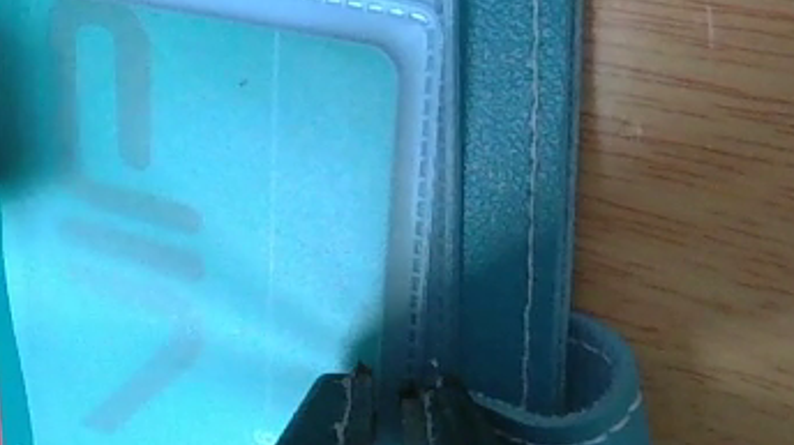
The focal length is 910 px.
[request] Which side should the gripper move toward to decrease its distance from the blue-grey card holder at (515, 130)?
[reply] right
[request] Compared to the blue-grey card holder at (515, 130), is the teal credit card more to the left or to the right in this photo?
[reply] left
[request] When the blue-grey card holder at (515, 130) is moved to the teal credit card, is the motion up or down in the image?
[reply] down
